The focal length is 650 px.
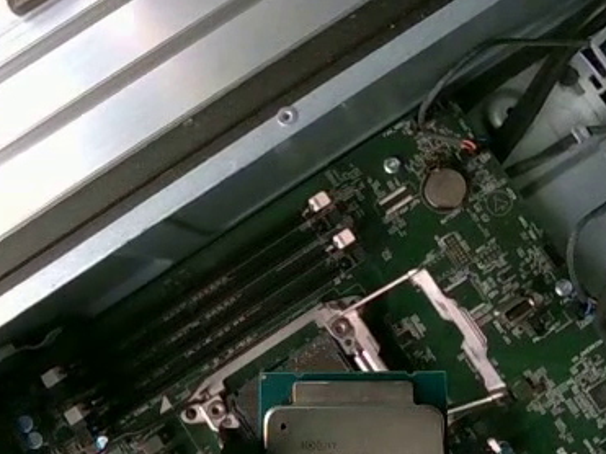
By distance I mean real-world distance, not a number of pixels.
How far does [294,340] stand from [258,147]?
0.160 metres

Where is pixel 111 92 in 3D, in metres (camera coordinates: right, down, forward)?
(-0.099, -0.070, 0.335)

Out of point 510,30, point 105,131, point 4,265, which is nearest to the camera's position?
point 4,265

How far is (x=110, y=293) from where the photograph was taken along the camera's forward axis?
1.019 ft

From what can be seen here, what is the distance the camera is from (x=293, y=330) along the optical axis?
1.020 ft

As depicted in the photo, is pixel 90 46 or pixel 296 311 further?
pixel 90 46

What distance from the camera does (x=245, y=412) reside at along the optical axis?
1.006ft

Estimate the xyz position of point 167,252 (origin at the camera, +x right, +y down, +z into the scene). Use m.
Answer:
(-0.060, 0.011, 0.290)

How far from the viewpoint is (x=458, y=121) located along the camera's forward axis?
31.5 centimetres

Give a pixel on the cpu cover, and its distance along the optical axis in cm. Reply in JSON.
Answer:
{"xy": [463, 333], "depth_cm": 30.8}

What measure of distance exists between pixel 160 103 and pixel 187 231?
0.094 m

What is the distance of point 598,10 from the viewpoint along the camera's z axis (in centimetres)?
28.3

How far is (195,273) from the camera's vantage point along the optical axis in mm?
315

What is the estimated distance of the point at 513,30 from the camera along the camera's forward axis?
29.7 cm

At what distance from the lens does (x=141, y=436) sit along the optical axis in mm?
311

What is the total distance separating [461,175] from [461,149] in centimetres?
1.4

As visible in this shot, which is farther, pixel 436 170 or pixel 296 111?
pixel 436 170

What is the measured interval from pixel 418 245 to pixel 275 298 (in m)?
0.074
